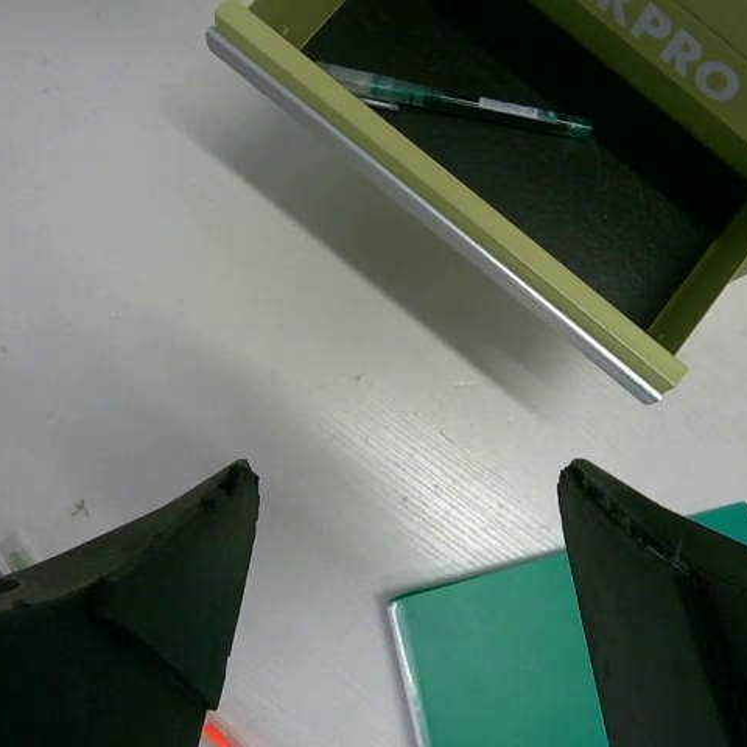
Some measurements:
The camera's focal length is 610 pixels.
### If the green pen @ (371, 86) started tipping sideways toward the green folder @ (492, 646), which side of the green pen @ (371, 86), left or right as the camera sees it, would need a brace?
right

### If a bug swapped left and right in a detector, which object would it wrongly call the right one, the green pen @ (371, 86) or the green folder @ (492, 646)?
the green pen

